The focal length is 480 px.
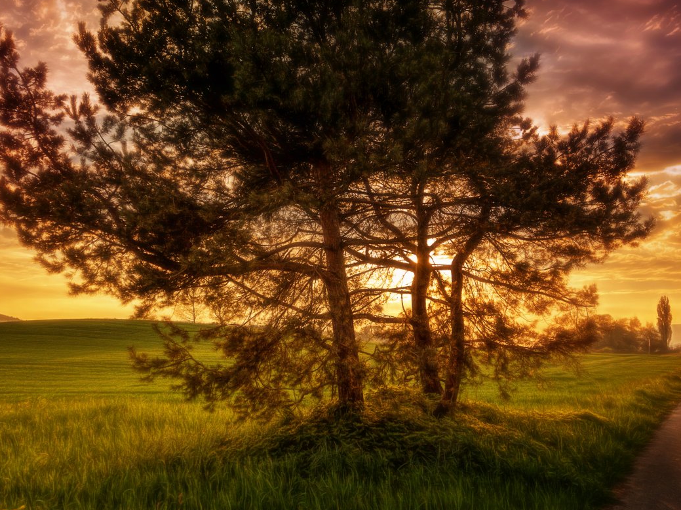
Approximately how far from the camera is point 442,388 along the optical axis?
11.6m

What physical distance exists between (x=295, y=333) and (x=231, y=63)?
4.32 metres

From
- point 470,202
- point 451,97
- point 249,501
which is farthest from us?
point 470,202

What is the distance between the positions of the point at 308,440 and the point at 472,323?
13.9 ft

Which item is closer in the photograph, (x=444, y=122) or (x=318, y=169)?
(x=444, y=122)

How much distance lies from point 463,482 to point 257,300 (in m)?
4.42

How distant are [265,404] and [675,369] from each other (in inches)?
1442

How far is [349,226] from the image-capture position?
31.2ft

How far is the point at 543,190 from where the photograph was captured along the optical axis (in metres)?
8.42

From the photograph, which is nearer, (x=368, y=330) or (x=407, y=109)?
(x=407, y=109)

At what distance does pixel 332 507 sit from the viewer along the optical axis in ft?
19.2

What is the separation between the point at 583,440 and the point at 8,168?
439 inches

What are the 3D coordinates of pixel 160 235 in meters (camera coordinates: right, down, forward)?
(-2.81, -0.31, 7.53)

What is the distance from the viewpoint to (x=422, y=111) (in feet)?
23.4

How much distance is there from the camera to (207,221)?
24.7 feet

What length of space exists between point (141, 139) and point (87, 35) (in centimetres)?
187

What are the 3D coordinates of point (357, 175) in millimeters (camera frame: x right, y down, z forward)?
(254, -1190, 7159)

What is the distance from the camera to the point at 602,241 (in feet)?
31.4

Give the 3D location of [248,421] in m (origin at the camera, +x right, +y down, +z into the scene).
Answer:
(-2.08, 3.76, 10.79)

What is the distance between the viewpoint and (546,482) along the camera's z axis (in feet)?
22.3

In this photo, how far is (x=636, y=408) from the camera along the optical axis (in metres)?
14.4

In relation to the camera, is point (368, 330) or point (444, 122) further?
point (368, 330)

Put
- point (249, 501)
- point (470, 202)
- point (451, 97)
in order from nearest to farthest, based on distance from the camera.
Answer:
point (249, 501) → point (451, 97) → point (470, 202)
